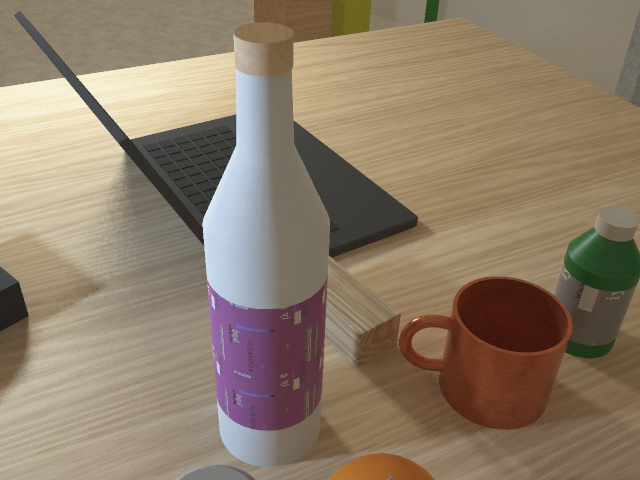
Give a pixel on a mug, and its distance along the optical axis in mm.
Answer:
(490,370), 496 mm

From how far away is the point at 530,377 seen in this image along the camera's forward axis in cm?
49.4

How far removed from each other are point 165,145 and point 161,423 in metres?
0.41

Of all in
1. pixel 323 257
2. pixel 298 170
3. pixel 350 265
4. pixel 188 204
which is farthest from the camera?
pixel 188 204

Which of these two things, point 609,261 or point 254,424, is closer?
point 254,424

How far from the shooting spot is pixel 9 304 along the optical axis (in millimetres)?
590

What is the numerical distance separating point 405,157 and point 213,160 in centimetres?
23.7

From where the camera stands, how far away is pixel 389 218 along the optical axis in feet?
2.40

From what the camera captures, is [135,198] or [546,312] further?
[135,198]

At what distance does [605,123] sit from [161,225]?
625 millimetres

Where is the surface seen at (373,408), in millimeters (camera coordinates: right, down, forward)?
(42, 131, 539)

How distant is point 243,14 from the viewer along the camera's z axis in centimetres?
386.8

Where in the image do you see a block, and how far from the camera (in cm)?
[358,317], 56.7 cm

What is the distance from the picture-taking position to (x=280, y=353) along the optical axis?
0.43 meters

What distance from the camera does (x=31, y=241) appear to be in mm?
699

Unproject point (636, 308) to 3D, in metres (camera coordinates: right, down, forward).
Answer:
(0.295, 0.064, 0.645)

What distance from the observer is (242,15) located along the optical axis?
385.4 cm

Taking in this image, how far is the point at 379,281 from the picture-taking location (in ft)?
2.18

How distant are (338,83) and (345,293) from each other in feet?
1.74
